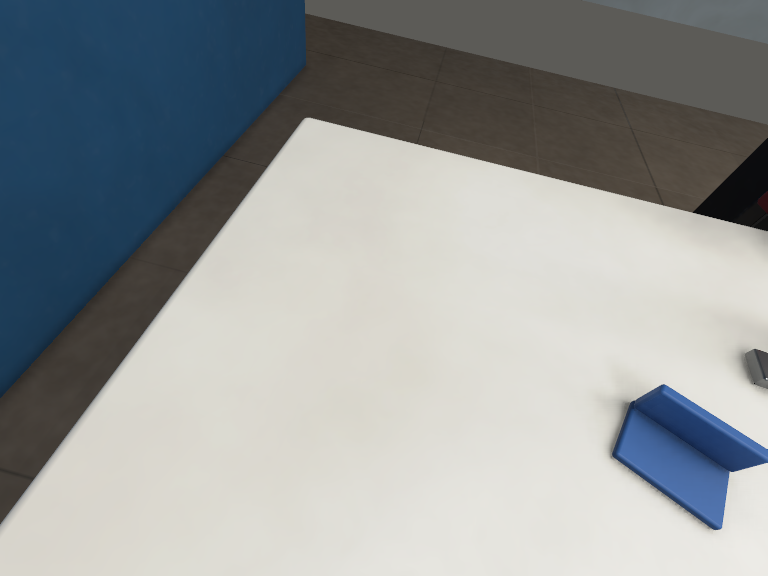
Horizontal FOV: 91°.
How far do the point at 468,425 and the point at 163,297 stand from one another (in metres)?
1.116

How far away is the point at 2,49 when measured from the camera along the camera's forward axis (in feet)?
2.301

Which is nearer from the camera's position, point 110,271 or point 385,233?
point 385,233

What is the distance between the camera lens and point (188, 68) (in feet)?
3.970

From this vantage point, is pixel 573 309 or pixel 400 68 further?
pixel 400 68

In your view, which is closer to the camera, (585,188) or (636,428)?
(636,428)

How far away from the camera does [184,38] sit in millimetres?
1158

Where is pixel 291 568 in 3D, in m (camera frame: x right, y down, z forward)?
(-0.042, 0.128, 0.171)

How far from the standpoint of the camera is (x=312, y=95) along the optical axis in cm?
196.0

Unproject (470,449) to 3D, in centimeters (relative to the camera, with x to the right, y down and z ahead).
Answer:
(4.9, 9.2, 21.5)

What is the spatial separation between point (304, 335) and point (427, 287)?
99 mm

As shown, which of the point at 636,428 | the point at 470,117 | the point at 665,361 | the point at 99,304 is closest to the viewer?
the point at 636,428

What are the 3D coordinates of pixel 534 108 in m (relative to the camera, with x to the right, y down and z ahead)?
(0.896, -1.069, 2.235)

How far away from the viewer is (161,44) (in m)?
1.074

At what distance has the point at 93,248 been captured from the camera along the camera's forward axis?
102.3 centimetres

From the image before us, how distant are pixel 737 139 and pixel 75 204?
3.400 metres

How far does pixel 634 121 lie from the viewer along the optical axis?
2.318 m

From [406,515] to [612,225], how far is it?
0.328m

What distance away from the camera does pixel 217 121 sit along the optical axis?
144.5cm

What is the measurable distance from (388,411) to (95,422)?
15.6cm

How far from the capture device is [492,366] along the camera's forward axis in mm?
250

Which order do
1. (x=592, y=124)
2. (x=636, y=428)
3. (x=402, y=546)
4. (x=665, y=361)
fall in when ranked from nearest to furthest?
(x=402, y=546) → (x=636, y=428) → (x=665, y=361) → (x=592, y=124)

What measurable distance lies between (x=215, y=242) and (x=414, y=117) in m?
1.910
